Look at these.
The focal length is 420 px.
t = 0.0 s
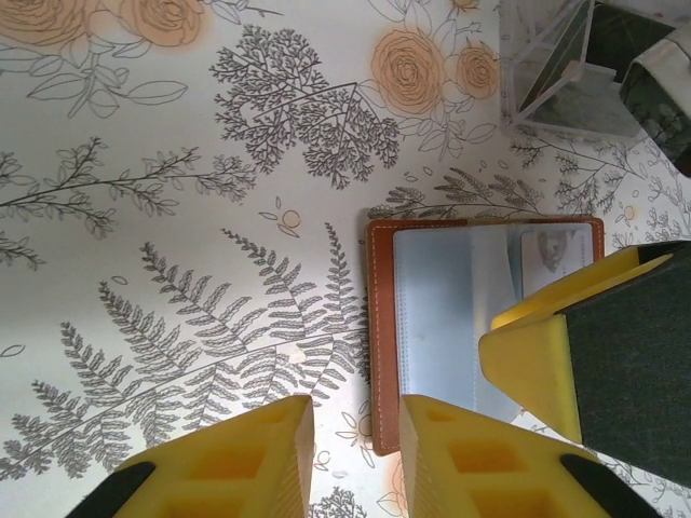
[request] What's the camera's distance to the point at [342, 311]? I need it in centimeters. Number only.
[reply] 18.6
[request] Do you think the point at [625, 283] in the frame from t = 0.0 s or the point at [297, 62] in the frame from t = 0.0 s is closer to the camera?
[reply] point at [625, 283] in the frame from t = 0.0 s
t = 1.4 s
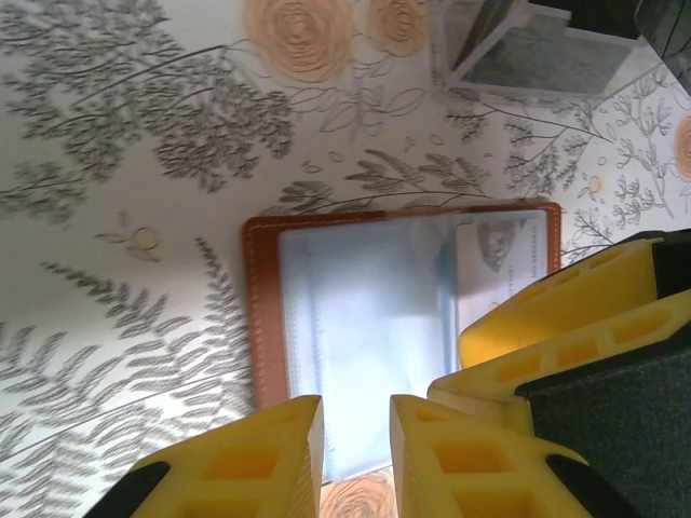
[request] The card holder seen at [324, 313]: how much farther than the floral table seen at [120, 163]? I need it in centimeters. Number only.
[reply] 3.1
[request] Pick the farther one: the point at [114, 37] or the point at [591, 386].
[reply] point at [114, 37]
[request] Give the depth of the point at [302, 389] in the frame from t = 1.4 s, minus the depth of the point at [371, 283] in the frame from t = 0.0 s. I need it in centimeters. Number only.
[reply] -2.7
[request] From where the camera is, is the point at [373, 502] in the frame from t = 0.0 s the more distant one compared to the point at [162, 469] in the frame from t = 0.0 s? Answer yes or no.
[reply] yes
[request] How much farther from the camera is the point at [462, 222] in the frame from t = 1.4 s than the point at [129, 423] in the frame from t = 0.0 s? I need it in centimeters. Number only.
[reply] 2.5
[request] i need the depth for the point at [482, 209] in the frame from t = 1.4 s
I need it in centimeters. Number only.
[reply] 18.9
